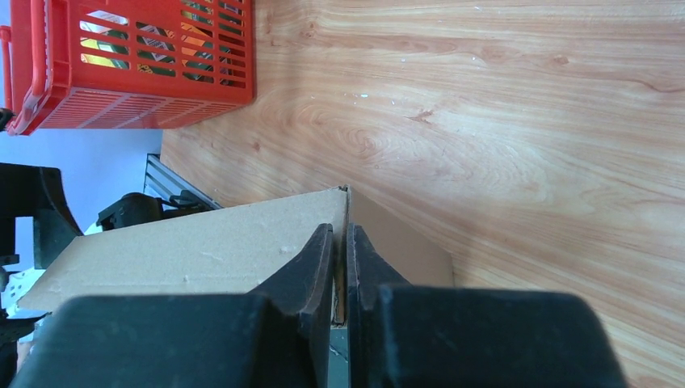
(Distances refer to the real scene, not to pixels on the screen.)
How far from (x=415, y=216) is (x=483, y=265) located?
0.07m

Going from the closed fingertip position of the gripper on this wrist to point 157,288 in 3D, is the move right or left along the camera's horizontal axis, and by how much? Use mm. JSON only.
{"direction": "left", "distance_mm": 94}

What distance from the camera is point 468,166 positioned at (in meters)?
0.29

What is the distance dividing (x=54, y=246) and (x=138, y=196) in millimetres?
182

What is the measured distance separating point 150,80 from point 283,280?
0.38 m

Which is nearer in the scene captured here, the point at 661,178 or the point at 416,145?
the point at 661,178

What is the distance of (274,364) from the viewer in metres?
0.04

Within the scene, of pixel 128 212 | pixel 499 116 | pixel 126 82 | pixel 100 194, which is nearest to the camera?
pixel 499 116

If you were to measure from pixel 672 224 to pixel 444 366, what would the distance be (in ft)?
0.85

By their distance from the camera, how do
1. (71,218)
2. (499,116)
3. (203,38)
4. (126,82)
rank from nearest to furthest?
(499,116)
(71,218)
(126,82)
(203,38)

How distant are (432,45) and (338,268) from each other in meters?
0.25

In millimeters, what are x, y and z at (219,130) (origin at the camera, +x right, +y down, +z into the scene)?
(-196, -101, 567)

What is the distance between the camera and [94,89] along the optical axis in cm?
33.6

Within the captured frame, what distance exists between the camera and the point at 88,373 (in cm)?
3.0

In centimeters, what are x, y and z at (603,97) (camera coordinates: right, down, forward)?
(17.4, -6.2, 22.6)

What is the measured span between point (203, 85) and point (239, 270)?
0.34 metres

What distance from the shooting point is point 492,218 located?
10.84 inches

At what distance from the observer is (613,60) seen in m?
0.22

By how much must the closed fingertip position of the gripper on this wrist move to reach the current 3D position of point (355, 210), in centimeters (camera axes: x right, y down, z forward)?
(1.4, -1.0, 0.8)

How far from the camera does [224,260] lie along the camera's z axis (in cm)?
17.3

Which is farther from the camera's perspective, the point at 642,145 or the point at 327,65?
the point at 327,65

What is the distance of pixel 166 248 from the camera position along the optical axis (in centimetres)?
20.6

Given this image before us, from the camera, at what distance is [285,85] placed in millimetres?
447

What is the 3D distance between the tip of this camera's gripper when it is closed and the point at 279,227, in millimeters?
28

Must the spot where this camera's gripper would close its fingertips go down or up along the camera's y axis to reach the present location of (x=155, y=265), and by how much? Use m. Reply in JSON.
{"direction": "down", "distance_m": 0.025}

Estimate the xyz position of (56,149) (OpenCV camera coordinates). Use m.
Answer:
(-0.545, -0.083, 0.660)
